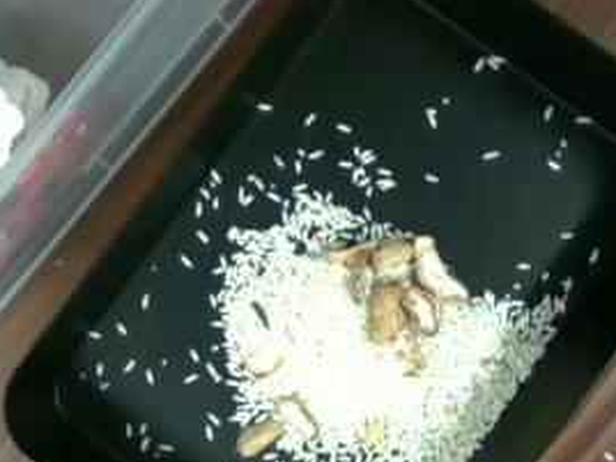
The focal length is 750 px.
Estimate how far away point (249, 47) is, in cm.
34.2
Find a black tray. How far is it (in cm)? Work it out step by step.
Pixel: (403, 12)
Edge pixels: (184, 154), (555, 433)
Apparent size = sqrt((555 - 184)^2 + (433 - 154)^2) = 464 px
Physical size ≈ 19.5 cm
Distance from the camera = focal length * physical size / apparent size = 750 * 19.5 / 464 = 31.5 cm
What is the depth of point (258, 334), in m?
0.332
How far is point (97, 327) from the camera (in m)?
0.338
